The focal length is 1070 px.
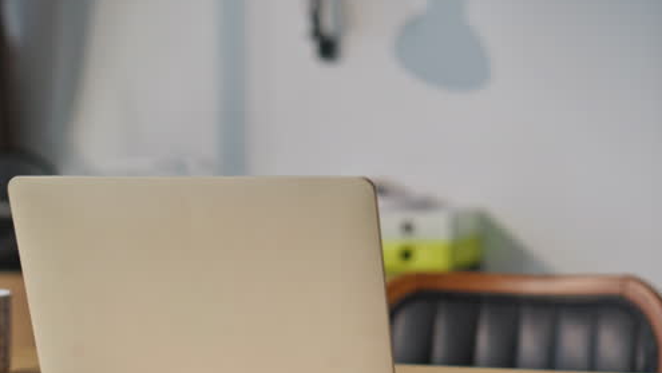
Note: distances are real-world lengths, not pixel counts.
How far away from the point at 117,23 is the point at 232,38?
1.34ft

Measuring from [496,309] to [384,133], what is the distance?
1776 millimetres

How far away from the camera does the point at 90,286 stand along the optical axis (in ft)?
3.18

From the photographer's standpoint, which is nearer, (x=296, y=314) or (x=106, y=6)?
(x=296, y=314)

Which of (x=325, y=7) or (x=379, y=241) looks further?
(x=325, y=7)

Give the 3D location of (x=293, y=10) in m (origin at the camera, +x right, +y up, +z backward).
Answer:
(-0.12, 0.56, -3.39)

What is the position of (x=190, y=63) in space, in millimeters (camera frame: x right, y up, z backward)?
(-454, 398, -3485)

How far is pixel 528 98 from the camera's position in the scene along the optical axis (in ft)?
10.4

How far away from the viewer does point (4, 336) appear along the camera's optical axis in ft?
4.13

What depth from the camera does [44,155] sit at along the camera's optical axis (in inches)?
143

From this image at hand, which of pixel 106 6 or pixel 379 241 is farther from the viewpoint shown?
pixel 106 6

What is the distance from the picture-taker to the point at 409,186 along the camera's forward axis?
10.7ft

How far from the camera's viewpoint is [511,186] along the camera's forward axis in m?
3.18

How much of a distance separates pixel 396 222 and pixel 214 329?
202 cm

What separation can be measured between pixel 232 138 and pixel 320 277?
2.60m

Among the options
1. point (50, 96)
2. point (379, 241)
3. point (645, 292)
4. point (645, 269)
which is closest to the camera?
point (379, 241)

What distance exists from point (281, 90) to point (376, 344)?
8.44ft

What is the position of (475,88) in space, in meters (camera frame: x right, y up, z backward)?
(0.44, 0.29, -3.21)

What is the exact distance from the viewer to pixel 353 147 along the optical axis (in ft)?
10.9

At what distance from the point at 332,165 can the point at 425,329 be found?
1795 millimetres

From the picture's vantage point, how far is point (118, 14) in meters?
3.56

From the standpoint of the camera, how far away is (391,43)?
130 inches

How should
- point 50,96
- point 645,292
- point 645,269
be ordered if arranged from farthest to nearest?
point 50,96 → point 645,269 → point 645,292
